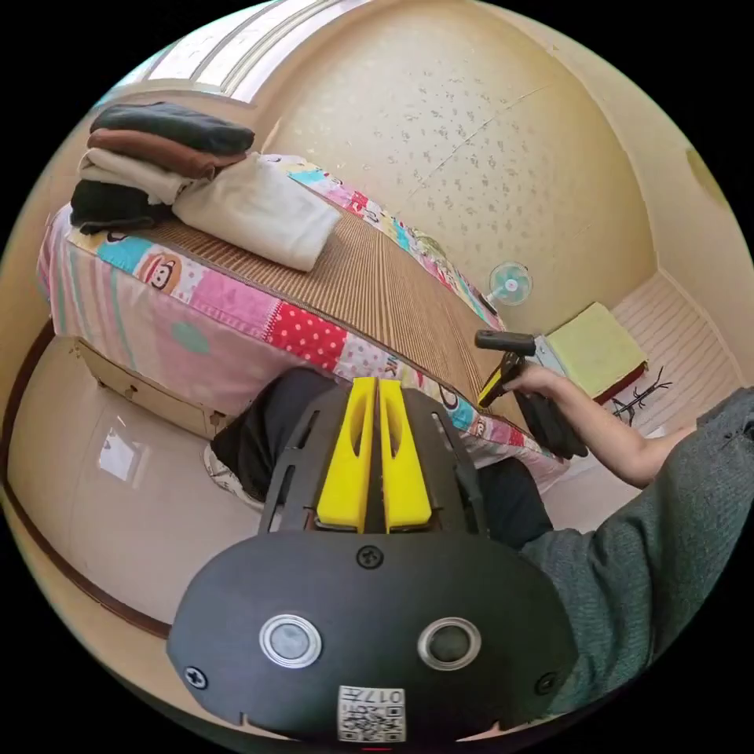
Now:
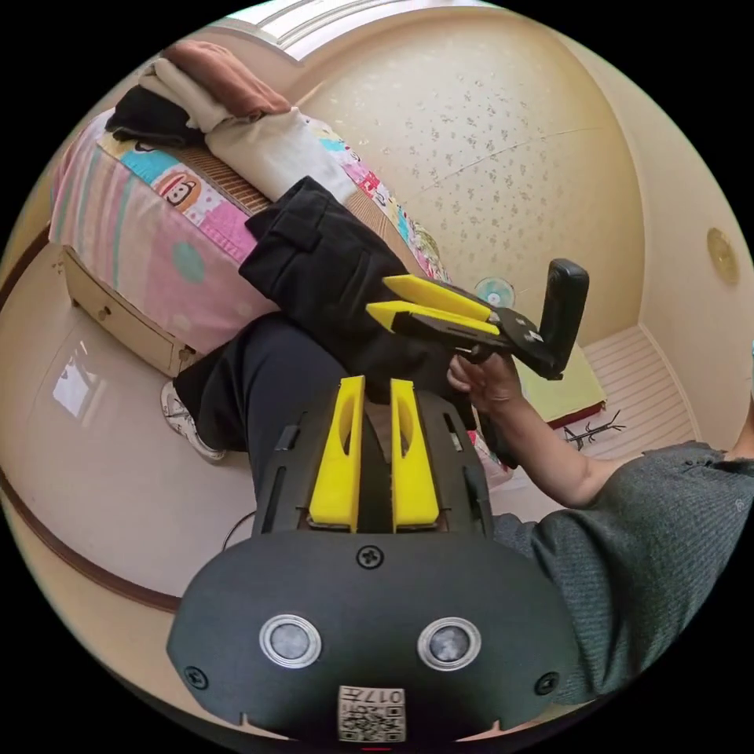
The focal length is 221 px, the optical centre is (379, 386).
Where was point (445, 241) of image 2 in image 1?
[448, 239]
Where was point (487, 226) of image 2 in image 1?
[484, 213]
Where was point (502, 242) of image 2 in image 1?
[503, 225]
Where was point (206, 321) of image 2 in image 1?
[225, 387]
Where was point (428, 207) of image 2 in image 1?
[421, 211]
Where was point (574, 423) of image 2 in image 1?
[621, 392]
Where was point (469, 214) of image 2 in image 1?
[463, 205]
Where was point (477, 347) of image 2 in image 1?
moved
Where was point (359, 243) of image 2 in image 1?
moved
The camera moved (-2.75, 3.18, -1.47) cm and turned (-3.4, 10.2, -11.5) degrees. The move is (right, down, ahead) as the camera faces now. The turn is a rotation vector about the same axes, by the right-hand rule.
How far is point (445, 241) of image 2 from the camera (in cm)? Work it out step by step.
In image 1: (448, 239)
Lens distortion: too large to triangulate
Depth by eye ≈ 165.4 cm
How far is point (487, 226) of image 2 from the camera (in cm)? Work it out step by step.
In image 1: (484, 213)
Lens distortion: too large to triangulate
Depth by eye ≈ 149.1 cm
